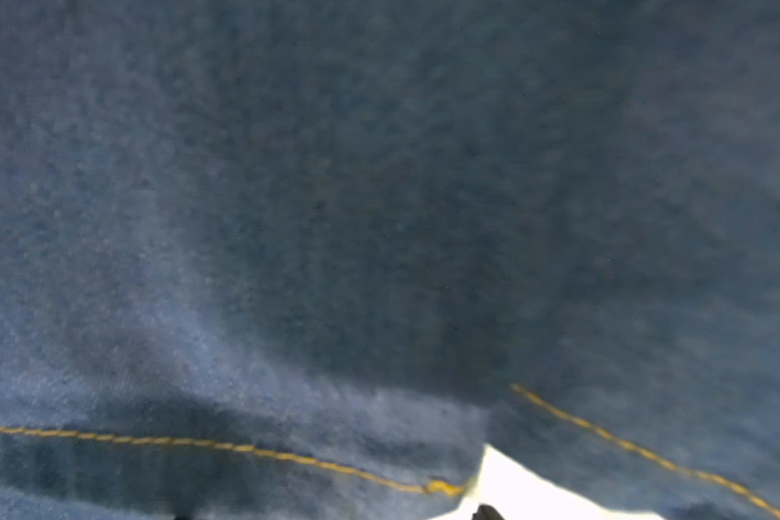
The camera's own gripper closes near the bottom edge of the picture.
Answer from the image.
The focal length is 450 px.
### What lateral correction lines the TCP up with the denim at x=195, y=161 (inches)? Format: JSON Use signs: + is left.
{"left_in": 0.8}

